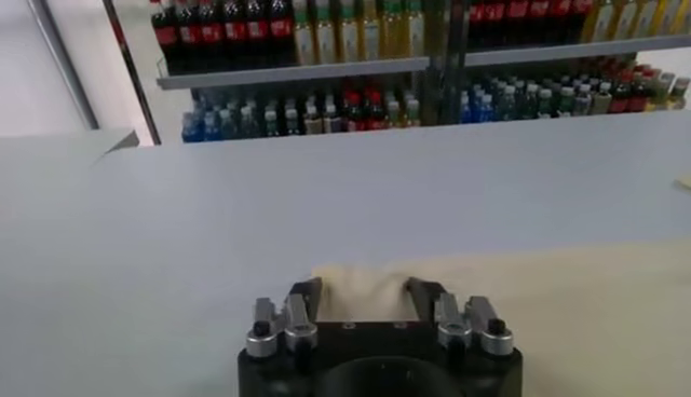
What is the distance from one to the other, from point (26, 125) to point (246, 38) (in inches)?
58.33

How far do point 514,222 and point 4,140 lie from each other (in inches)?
26.36

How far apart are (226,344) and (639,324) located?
23.7 centimetres

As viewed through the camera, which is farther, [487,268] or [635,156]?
[635,156]

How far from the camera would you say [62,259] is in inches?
11.01

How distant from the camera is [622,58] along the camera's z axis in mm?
1420

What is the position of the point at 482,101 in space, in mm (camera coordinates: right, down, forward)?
(489, -367, 1274)

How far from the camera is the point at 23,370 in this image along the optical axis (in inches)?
7.88

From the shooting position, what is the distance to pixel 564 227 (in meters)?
0.277

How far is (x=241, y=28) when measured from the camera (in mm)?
1107

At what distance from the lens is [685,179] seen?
0.324 meters

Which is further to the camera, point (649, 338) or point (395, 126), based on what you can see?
point (395, 126)

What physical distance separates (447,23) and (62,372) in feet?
3.800

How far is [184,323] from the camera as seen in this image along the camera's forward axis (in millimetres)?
221

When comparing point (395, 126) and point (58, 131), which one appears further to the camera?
point (58, 131)

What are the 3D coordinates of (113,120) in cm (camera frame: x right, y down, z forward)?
(-124.5, -45.1, 189.6)

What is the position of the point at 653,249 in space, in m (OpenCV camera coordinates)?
(0.219, 0.032, 0.251)

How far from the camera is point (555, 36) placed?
3.926ft

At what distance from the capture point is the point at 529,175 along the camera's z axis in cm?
34.6

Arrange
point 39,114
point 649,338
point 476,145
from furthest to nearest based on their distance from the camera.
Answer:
point 39,114, point 476,145, point 649,338

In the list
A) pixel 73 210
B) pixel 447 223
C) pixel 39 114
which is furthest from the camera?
pixel 39 114

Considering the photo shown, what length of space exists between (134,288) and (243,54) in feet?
3.543

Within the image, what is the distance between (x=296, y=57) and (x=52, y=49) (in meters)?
1.293
